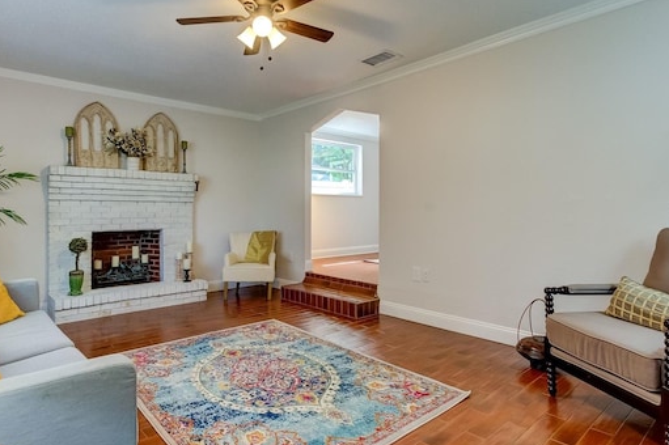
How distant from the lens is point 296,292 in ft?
16.2

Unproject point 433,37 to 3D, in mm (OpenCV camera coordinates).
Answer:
(848, -1605, 3406)

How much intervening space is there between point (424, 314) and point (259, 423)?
2.35 meters

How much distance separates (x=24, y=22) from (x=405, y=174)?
365 cm

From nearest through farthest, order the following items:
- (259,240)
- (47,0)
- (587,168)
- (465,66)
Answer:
1. (47,0)
2. (587,168)
3. (465,66)
4. (259,240)

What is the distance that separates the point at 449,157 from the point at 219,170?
3380 mm

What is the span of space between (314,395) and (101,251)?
3657mm

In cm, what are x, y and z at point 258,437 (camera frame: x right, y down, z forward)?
(-39, 109, 200)

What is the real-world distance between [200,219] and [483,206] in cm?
378

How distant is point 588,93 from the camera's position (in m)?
3.07

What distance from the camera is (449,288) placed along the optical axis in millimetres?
3902

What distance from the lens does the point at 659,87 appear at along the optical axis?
2.80m

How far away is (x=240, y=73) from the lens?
13.6 ft

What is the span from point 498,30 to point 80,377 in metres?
3.70

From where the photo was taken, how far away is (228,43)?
3.34 m

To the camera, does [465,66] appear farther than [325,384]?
Yes

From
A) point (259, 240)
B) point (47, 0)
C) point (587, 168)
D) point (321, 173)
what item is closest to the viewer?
point (47, 0)

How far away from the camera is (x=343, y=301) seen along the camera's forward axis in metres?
4.38

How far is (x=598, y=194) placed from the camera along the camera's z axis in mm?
3050

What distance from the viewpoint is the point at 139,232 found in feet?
16.5

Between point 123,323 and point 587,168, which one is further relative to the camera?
point 123,323

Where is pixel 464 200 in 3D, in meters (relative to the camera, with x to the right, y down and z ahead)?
(1.20, -0.21, 3.78)

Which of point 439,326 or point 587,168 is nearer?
point 587,168
